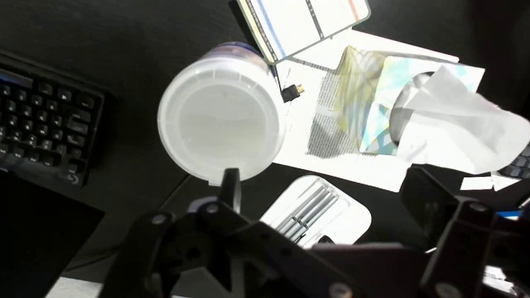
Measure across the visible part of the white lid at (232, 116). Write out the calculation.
Physical size: about 10.1 cm
Endpoints: (159, 132), (281, 107)
Size in the image = sqrt((281 - 159)^2 + (132 - 107)^2) = 125 px
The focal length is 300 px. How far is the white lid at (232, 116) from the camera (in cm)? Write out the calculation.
Depth = focal length * physical size / size in the image = 300 * 10.1 / 125 = 24.2 cm
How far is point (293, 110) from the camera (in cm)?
46.6
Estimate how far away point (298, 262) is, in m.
0.081
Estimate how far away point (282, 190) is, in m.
0.526
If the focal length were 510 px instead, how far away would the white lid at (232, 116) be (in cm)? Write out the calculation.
Depth = focal length * physical size / size in the image = 510 * 10.1 / 125 = 41.2 cm
